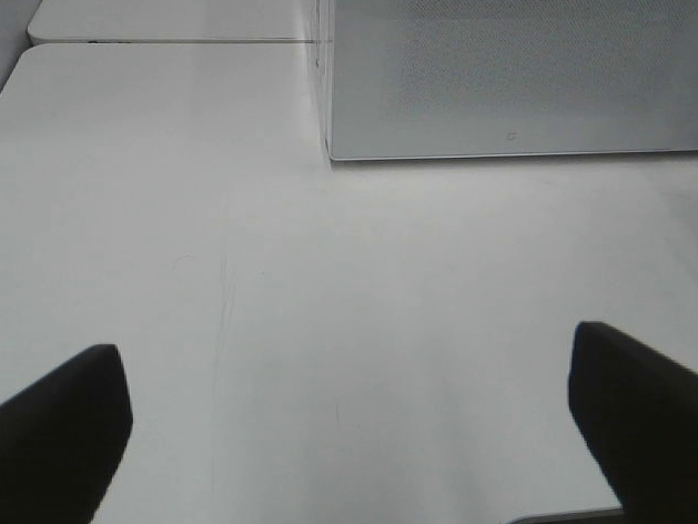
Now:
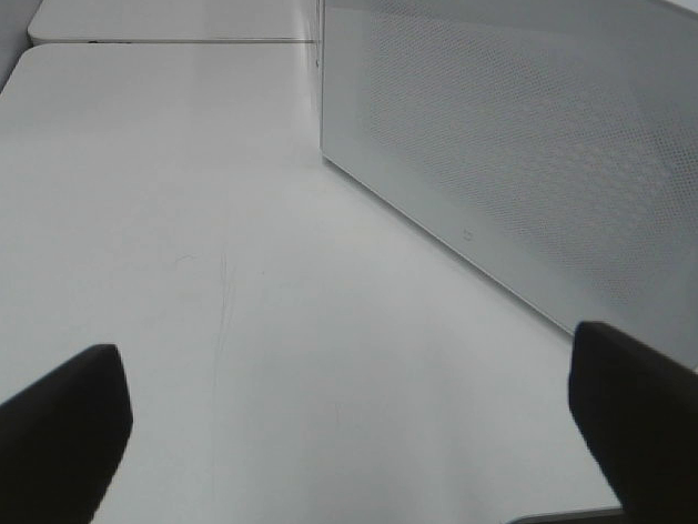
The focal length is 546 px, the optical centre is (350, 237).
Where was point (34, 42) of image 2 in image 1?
[34, 42]
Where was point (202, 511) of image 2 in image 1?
[203, 511]
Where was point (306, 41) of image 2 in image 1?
[306, 41]
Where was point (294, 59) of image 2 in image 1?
[294, 59]
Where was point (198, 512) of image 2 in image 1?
[198, 512]
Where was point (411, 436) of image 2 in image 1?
[411, 436]
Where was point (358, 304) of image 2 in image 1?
[359, 304]
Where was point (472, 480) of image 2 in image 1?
[472, 480]
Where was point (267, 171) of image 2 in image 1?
[267, 171]
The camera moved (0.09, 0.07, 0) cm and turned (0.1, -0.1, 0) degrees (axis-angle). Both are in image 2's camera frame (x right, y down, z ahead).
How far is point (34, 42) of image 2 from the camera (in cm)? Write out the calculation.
In image 1: (34, 42)
Lens distortion: small
Without the rotation = (34, 42) rotated by (-0.1, 0.1, 0) degrees = (35, 43)
Shift in x = 35 - 34 = 1 px, too small to triangulate
Depth by eye ≈ 66.5 cm
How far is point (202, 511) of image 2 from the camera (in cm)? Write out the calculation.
In image 1: (203, 511)
Lens distortion: small
Without the rotation = (203, 511) rotated by (-0.1, 0.1, 0) degrees = (204, 512)
Shift in x = 204 - 202 = 2 px, too small to triangulate
Depth by eye ≈ 33.2 cm
